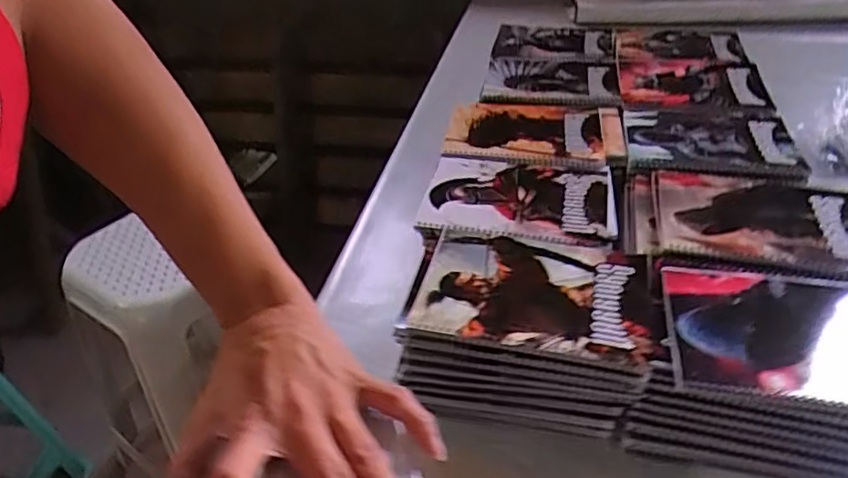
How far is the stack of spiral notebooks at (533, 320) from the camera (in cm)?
60.7
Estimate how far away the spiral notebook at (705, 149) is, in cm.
81.3
